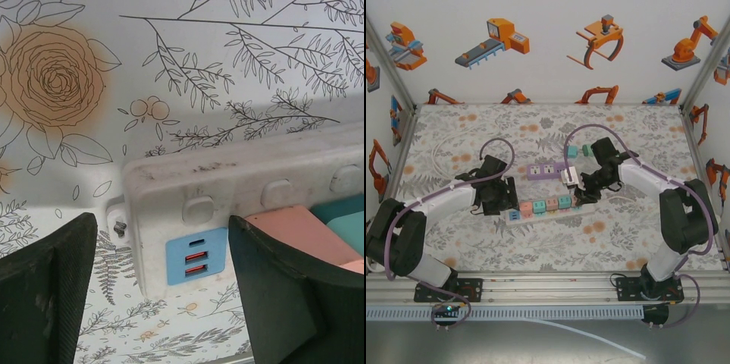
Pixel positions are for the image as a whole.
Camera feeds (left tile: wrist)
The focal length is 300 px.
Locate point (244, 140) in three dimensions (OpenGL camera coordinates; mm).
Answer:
(34, 23, -168)

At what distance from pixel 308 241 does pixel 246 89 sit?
79 millimetres

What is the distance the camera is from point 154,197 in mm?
130

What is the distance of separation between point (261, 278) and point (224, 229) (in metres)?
0.055

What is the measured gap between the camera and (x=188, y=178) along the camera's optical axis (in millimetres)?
134

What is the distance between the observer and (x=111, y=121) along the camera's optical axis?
13.6cm

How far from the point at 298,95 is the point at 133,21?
0.096 m

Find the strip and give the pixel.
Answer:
(245, 167)

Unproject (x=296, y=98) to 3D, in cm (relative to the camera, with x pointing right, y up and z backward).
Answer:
(6.1, 4.5, -16.5)

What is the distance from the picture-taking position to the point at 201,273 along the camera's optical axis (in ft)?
0.541

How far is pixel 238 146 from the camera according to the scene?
0.525 ft

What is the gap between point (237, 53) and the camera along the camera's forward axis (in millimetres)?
141

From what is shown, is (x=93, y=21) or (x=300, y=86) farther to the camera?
(x=300, y=86)

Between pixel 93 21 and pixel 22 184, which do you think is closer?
pixel 93 21

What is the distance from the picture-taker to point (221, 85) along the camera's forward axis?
0.146m

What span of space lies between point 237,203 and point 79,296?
0.083m

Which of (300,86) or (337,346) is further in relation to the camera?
(300,86)

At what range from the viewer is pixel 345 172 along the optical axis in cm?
16.2
